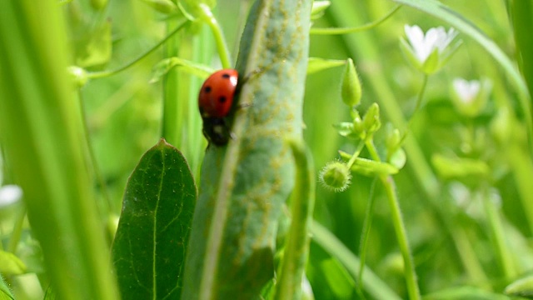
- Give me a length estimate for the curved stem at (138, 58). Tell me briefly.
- 12 millimetres end to end.
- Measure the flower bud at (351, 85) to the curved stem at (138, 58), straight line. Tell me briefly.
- Best guess: 23 millimetres.
